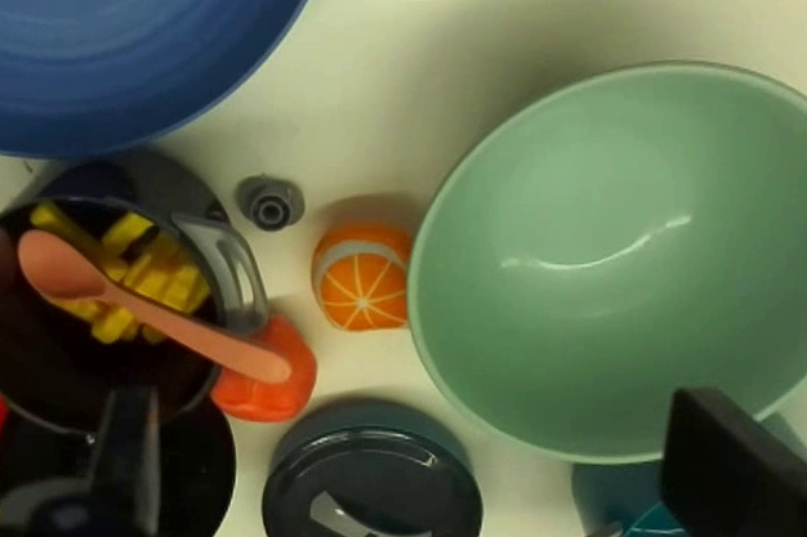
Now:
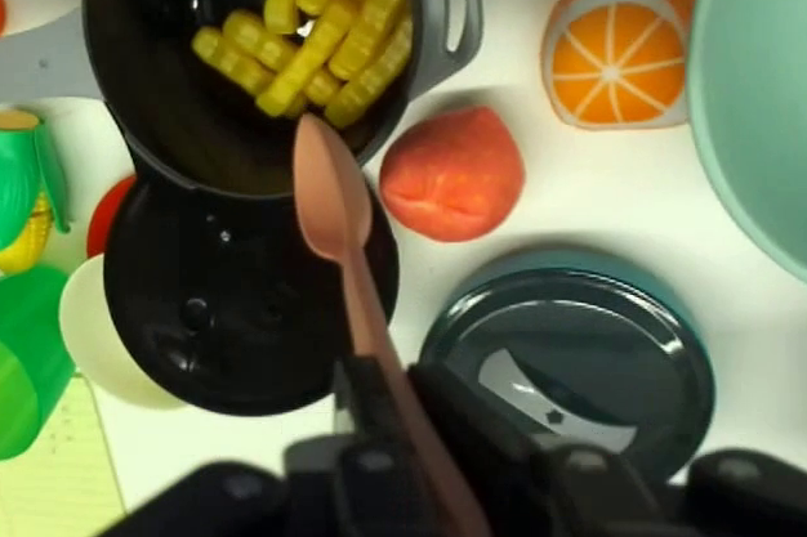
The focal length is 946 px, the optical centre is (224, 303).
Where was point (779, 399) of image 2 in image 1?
[526, 495]
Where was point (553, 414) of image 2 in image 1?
[369, 535]
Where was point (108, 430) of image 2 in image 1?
out of view
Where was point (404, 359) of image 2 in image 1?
[249, 500]
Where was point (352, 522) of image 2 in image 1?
on the gripper
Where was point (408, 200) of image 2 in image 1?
[234, 404]
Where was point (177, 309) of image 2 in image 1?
hidden
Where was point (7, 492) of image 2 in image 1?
out of view
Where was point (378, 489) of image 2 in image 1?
on the gripper
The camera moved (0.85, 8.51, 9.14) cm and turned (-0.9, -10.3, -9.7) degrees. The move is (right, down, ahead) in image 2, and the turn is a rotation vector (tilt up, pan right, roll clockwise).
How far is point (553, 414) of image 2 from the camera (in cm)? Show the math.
Same point in image 1: (369, 535)
Lens distortion: small
Without the rotation = (369, 535) rotated by (0.9, 10.3, 9.7) degrees = (506, 565)
Parallax in y = 565 - 414 = 151 px
Pixels from centre = 565 - 303 = 262 px
Depth = (focal length * move down - pixels from centre * move ahead) / parallax = (946 * 8.51 - 262 * 9.14) / 151 = (8050.46 - 2394.68) / 151 = 5655.78 / 151 = 37.5 cm
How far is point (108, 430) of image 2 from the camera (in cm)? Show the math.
Same point in image 1: out of view, so can't triangulate
Depth by eye: about 51.1 cm
